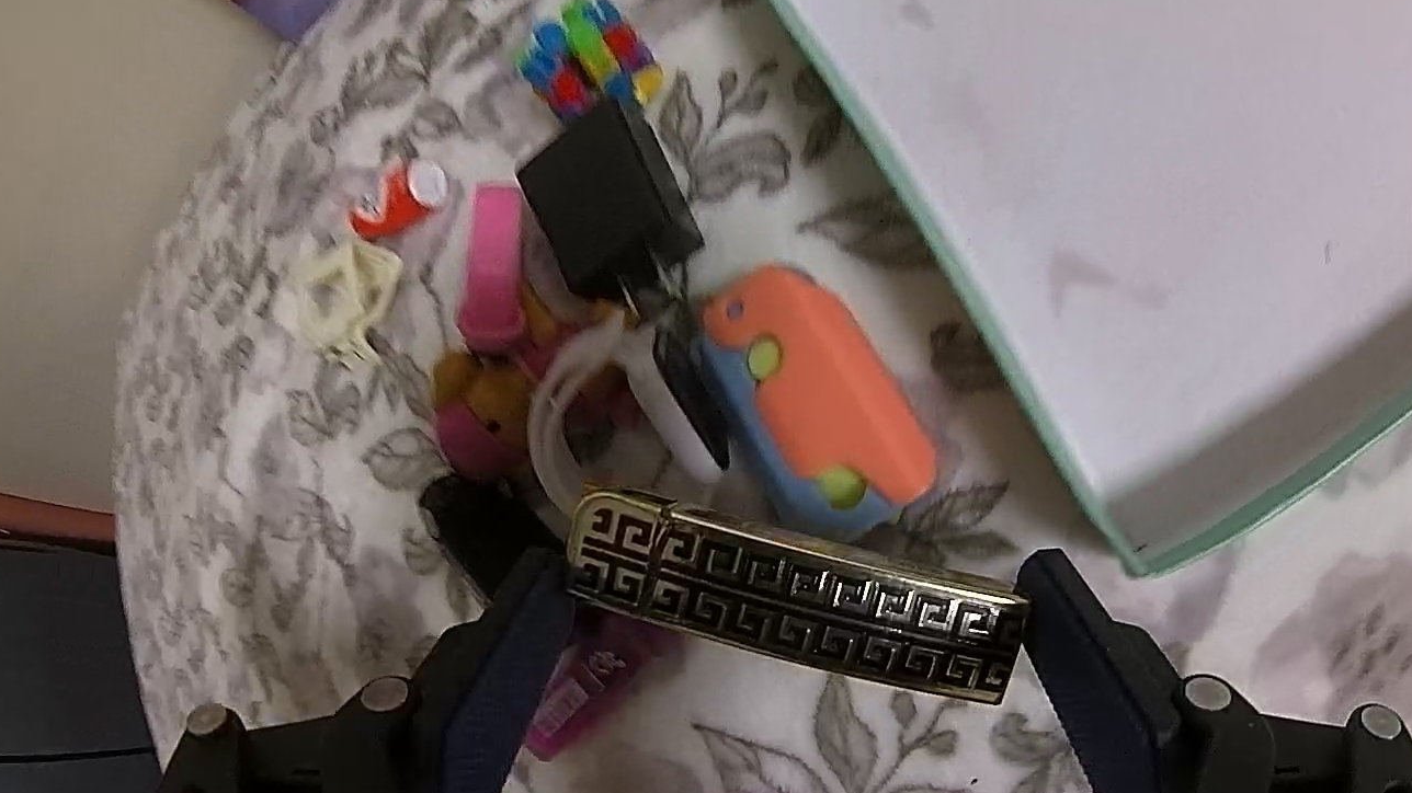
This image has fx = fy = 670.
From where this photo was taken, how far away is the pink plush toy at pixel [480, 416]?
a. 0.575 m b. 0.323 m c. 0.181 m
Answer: c
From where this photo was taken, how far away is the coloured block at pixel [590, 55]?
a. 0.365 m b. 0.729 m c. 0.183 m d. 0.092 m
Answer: c
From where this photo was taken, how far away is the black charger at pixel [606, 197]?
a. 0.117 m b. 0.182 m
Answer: b
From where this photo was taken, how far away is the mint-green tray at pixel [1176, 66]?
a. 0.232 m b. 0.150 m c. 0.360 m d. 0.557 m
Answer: b
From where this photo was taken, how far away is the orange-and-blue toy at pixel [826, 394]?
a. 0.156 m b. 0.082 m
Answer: a
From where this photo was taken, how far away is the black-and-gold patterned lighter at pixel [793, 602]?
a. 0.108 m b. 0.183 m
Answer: a
